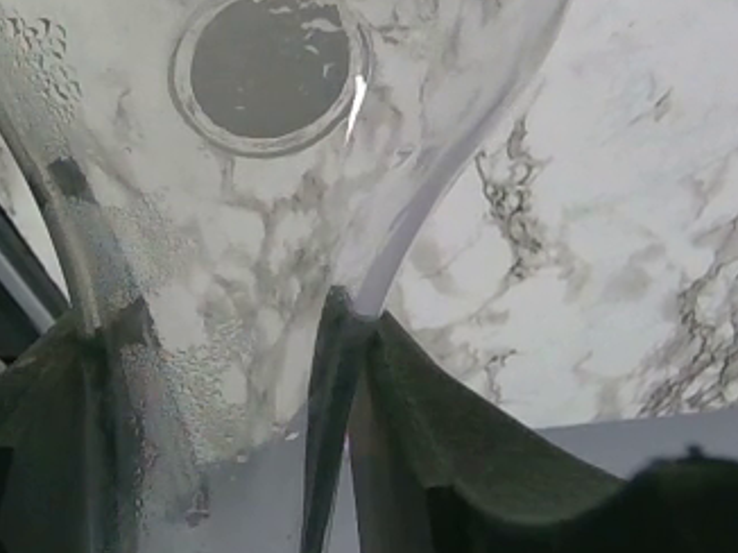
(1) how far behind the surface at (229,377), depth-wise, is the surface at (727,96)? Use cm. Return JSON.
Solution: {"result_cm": 21.4}
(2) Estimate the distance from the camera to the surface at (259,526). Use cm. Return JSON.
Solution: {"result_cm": 11.8}
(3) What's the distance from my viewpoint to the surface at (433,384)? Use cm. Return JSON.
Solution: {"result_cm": 10.1}
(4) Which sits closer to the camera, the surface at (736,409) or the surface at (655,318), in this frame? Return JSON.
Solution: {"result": "surface at (655,318)"}
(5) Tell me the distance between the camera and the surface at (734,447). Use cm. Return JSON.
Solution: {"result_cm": 55.1}
